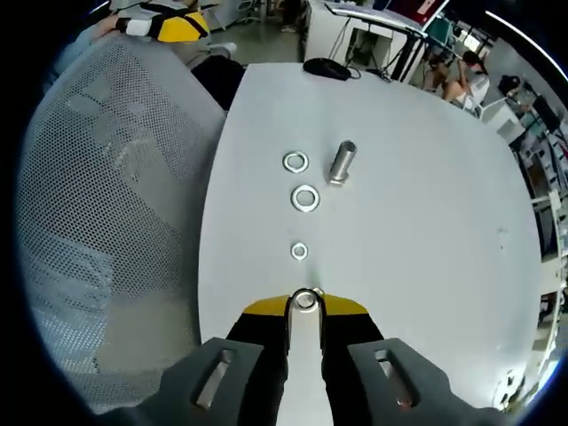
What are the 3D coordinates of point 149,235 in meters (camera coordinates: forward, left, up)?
(0.173, 0.178, -0.028)

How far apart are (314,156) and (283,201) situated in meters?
0.08

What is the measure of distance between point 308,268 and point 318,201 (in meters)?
0.08

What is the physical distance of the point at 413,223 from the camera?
23.4 centimetres

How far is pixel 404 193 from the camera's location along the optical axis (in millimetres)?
249

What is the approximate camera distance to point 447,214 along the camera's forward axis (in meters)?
0.24

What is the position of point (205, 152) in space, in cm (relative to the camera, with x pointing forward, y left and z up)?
(27.5, 15.3, 10.0)

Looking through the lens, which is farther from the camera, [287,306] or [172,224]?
[172,224]

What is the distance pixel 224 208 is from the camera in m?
0.23

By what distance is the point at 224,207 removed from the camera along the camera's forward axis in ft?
0.74

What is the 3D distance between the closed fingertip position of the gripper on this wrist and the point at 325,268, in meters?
0.08

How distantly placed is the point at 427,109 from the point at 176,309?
656mm

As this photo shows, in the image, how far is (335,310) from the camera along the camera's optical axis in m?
0.08

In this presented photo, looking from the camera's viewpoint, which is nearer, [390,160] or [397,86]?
[390,160]

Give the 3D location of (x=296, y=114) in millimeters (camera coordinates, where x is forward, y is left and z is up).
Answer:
(290, 1, 168)

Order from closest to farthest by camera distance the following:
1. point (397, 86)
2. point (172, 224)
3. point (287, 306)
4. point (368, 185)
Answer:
point (287, 306) → point (172, 224) → point (368, 185) → point (397, 86)

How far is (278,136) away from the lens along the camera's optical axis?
0.27 metres

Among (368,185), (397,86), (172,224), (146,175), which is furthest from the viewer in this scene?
(397,86)

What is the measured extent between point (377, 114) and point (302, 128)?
6.36 inches

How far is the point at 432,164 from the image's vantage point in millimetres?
277

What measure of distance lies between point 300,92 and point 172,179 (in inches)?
10.92

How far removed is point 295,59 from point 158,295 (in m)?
2.40

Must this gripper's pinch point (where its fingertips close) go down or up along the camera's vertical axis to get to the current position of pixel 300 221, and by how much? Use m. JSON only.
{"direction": "up", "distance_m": 0.045}

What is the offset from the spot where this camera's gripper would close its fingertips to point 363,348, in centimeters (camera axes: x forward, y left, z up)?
(-7.4, -1.3, 0.5)

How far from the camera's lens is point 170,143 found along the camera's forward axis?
0.20 m

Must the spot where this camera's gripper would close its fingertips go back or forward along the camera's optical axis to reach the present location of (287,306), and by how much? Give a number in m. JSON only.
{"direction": "back", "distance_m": 0.038}

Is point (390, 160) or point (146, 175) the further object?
point (390, 160)
